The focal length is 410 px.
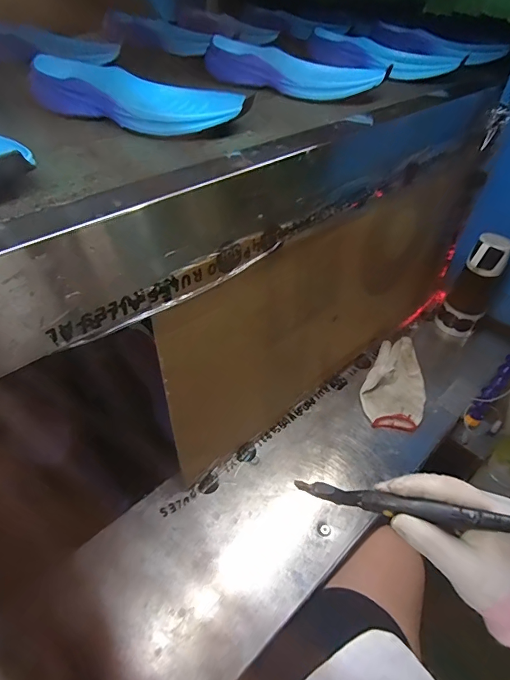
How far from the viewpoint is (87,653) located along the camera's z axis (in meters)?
0.452

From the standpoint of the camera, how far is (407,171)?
0.596 metres

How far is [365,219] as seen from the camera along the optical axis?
590 mm

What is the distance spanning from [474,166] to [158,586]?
2.662 feet

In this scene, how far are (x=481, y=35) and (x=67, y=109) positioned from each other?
774mm

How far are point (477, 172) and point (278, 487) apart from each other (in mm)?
635

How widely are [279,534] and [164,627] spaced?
0.553ft

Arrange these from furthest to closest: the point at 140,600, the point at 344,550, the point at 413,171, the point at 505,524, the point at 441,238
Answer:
the point at 441,238 → the point at 413,171 → the point at 344,550 → the point at 140,600 → the point at 505,524

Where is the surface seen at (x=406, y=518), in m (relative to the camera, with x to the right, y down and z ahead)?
(0.107, 0.126, 0.293)

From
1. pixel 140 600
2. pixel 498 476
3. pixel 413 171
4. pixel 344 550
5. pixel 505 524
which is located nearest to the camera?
pixel 505 524

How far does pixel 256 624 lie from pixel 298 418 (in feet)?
0.958

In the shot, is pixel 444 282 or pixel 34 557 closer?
pixel 34 557

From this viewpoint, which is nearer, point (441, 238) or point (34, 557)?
point (34, 557)

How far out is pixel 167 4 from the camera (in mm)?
1114

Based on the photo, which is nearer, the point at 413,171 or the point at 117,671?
the point at 117,671

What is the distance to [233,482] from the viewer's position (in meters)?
0.589

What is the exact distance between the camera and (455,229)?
80.9 centimetres

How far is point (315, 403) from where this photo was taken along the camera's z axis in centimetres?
69.8

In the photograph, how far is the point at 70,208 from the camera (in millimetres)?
312

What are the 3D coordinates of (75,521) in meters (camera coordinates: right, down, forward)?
(-0.241, 0.243, 0.555)

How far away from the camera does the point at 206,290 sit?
1.355ft

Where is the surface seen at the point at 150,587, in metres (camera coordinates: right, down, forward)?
(-0.125, 0.297, 0.496)

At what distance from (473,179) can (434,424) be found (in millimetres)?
440
